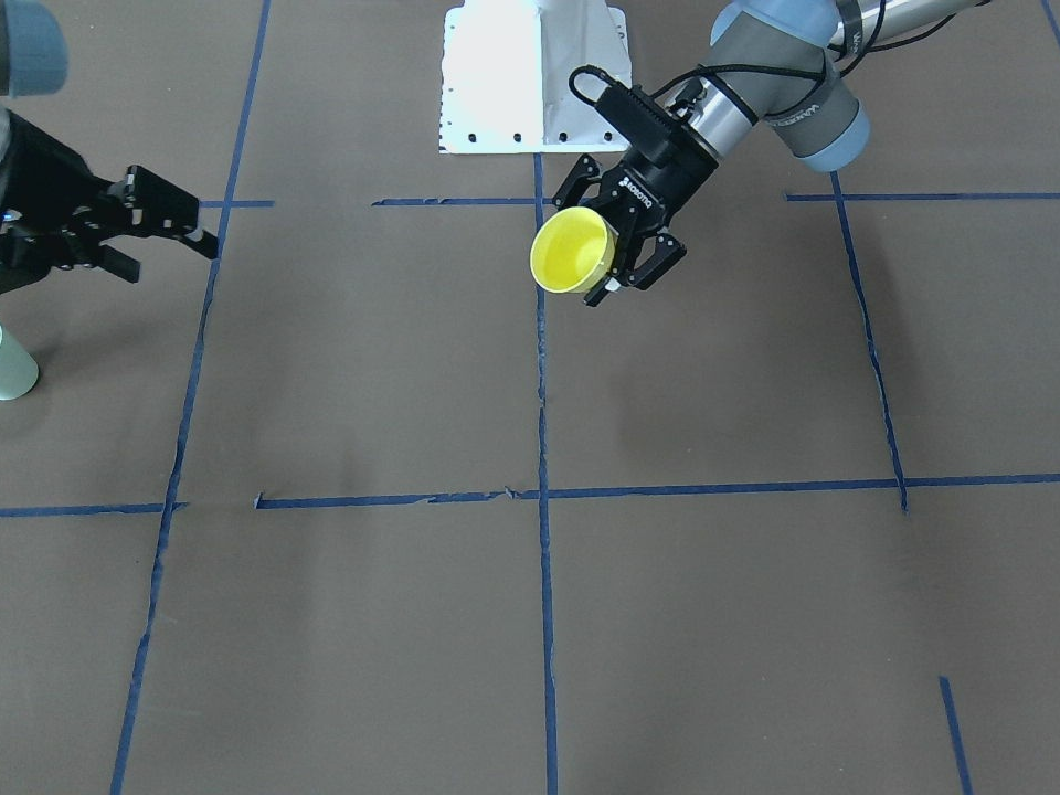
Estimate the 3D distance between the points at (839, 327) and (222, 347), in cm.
73.8
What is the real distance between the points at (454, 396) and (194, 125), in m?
0.542
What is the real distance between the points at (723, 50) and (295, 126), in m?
0.640
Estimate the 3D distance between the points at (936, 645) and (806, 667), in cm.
13.9
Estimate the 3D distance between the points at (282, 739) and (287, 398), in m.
0.360
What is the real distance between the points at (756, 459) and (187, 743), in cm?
64.0
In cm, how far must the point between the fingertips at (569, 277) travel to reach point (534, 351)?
17.8
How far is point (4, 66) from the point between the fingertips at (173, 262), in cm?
18.2
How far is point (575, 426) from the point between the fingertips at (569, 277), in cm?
19.3
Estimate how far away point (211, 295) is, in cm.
92.0
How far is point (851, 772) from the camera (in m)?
0.733
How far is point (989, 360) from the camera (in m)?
0.925
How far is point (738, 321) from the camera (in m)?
0.934
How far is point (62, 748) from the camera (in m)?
0.717
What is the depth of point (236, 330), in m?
0.898
